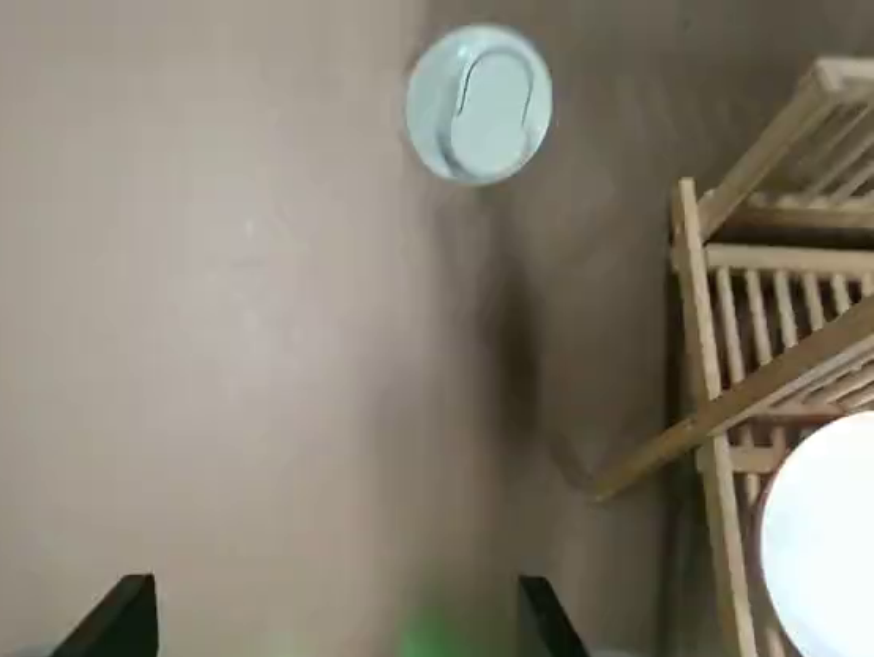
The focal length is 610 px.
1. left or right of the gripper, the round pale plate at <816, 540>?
Right
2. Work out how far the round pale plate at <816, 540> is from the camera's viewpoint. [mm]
Around 393 millimeters
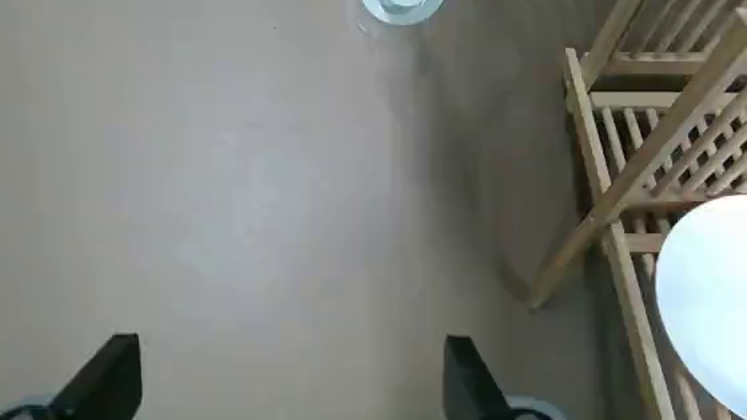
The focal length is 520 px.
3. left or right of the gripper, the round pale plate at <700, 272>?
Right
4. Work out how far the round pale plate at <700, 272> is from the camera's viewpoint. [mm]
Around 420 millimeters
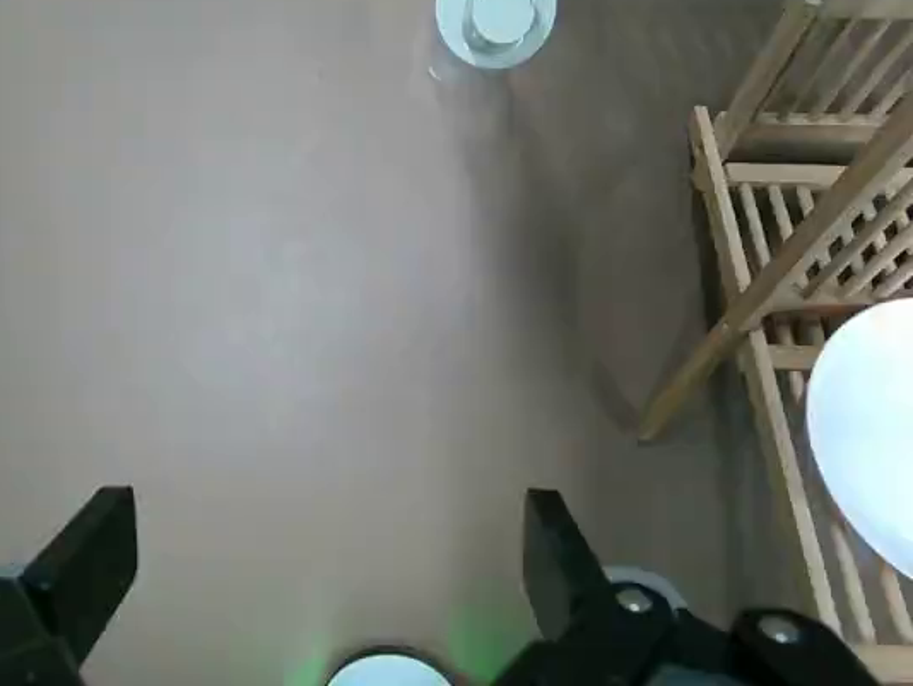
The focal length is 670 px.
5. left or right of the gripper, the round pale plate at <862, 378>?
Right
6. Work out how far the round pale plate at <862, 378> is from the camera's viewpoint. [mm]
Around 423 millimeters
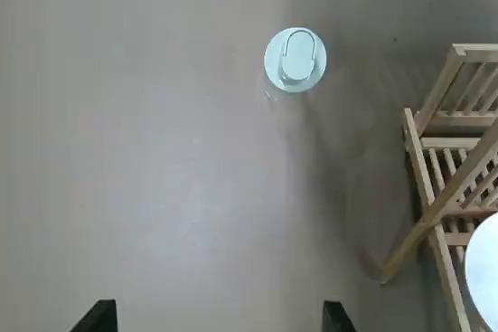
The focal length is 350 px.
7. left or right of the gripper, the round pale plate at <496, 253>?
Right
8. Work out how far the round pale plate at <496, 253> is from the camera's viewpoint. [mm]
Around 425 millimeters
